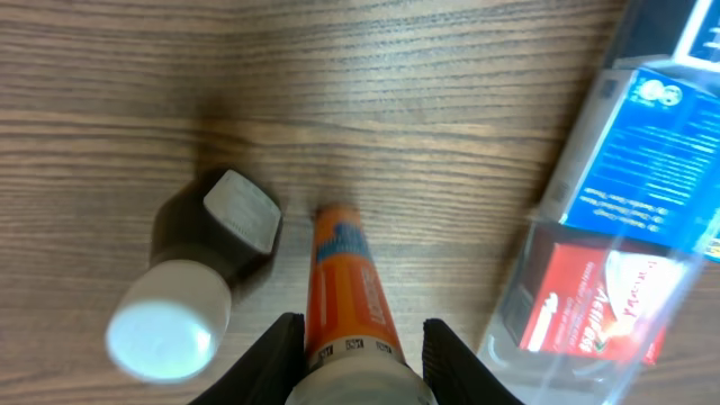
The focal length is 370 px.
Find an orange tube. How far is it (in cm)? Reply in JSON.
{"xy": [351, 326], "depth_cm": 8.9}
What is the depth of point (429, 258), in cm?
22.9
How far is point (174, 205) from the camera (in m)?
0.14
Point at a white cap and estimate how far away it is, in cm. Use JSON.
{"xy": [171, 316], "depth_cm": 9.8}
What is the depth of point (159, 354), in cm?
10.2
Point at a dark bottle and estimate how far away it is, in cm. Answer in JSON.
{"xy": [216, 230], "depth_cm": 13.4}
